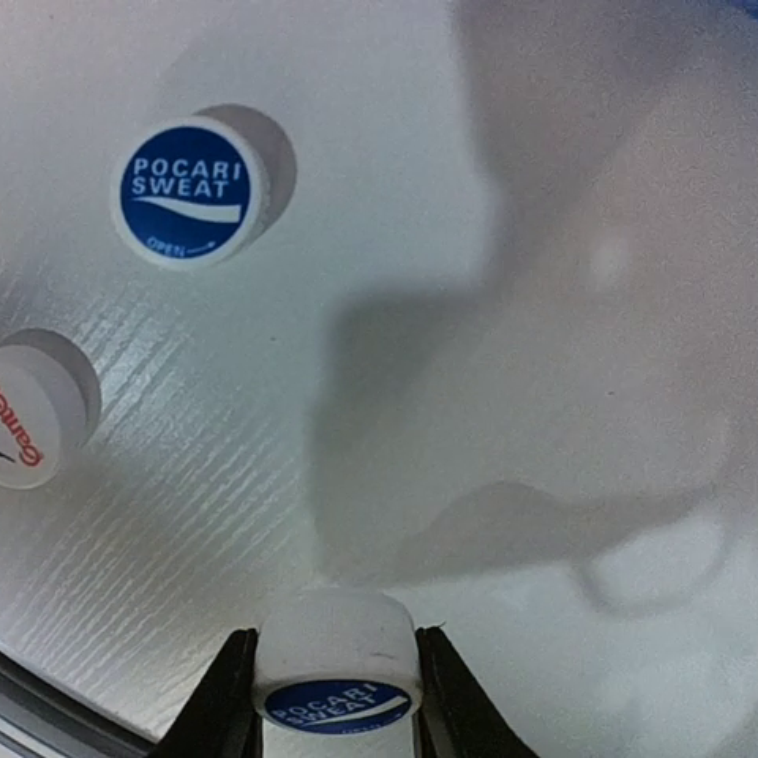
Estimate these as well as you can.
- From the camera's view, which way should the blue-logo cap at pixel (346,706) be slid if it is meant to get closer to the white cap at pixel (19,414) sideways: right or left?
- left
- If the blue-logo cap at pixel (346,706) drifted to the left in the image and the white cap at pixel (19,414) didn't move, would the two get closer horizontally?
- yes
